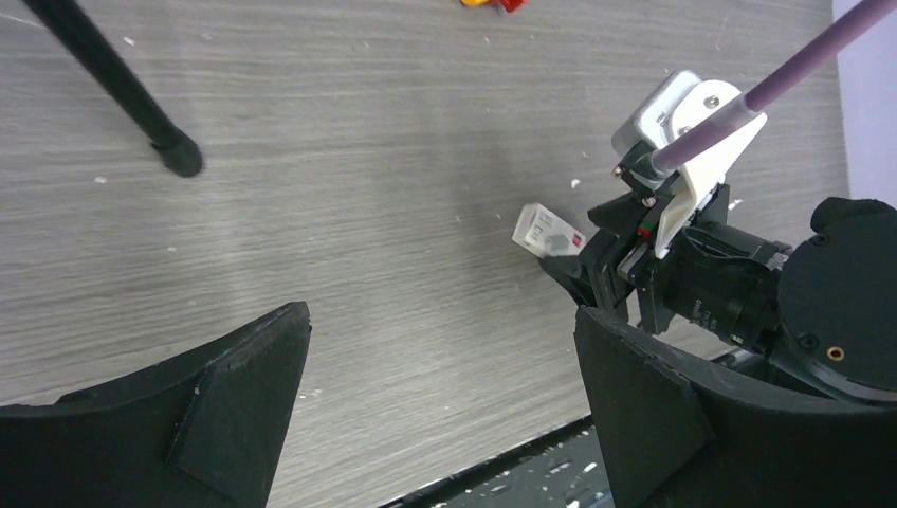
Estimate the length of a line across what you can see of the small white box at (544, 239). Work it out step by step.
True size ≈ 3.3 cm
Endpoints: (535, 254), (559, 218)
Size in the image = √((559 − 535)² + (254 − 218)²) = 43 px
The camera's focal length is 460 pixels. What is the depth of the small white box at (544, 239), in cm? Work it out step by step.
Depth = focal length × true size / size in the image = 460 × 3.3 / 43 = 35.3 cm
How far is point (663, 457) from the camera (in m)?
0.09
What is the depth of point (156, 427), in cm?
7.1
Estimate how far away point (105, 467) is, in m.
0.06
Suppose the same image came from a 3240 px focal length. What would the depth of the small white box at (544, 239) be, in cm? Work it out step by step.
Depth = focal length × true size / size in the image = 3240 × 3.3 / 43 = 248.7 cm
